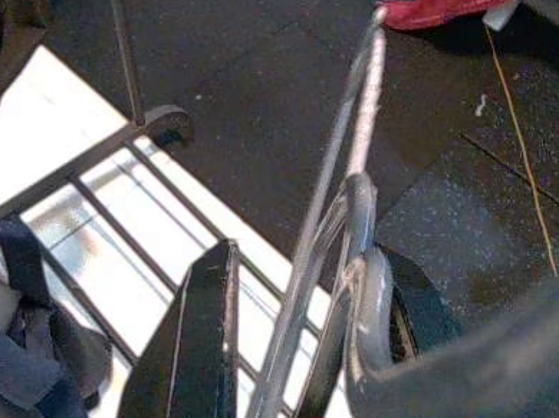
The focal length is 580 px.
<question>Can you see whether the surface at 75,252 or the surface at 397,273 is farther from the camera?</question>
<answer>The surface at 75,252, by depth.</answer>
<question>Looking at this photo, is the surface at 371,352 farther from the camera than the surface at 180,201?</question>
<answer>No</answer>
<question>What's the distance between the surface at 397,273 and the surface at 75,252?</question>
<answer>Best guess: 934mm.</answer>
<question>What is the direct line distance between the surface at 180,201 and the surface at 397,262?</question>
<answer>Straight line: 946mm.</answer>
<question>How far is the surface at 403,303 from me, looking through this camera?</question>
<answer>Roughly 86mm.</answer>
<question>If you stretched a string from the surface at 479,387 straight to the surface at 403,303, how long would it be?</question>
<answer>About 18mm.</answer>
<question>Tell me the distance from the camera to the surface at 479,387.</question>
<answer>Approximately 70mm.</answer>
